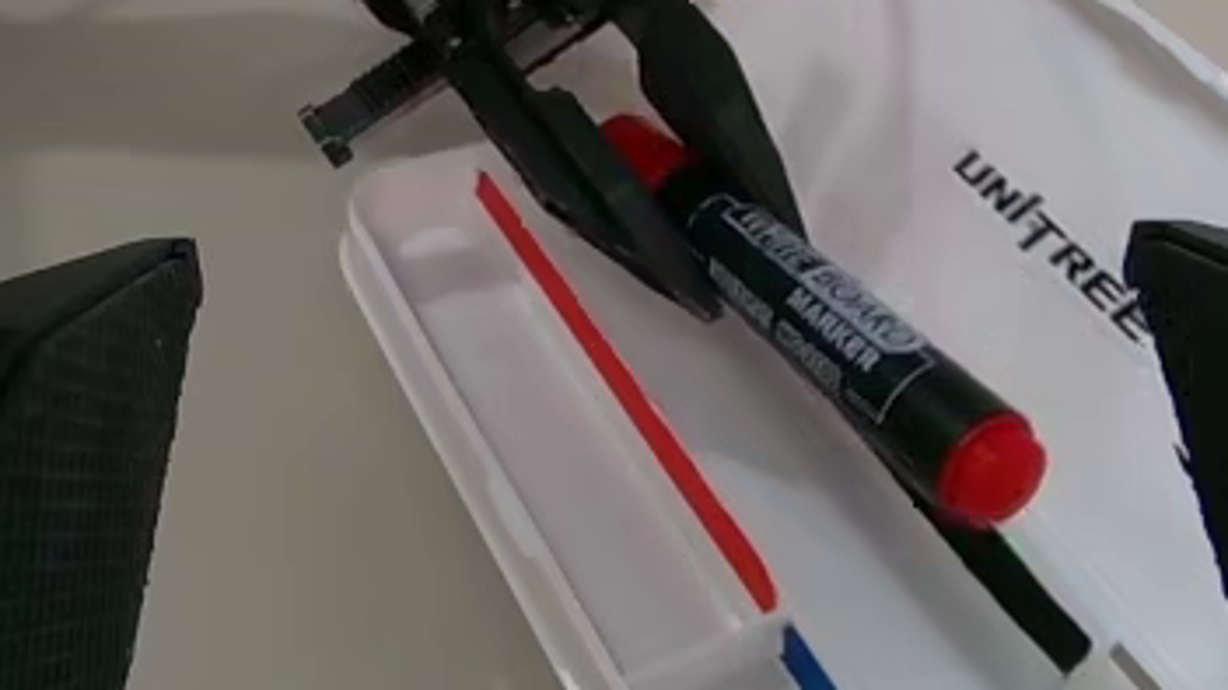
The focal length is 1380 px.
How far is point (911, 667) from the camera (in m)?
0.252
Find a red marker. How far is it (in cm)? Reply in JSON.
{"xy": [953, 443], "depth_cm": 21.6}
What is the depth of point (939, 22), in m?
0.293
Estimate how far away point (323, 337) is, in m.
0.298
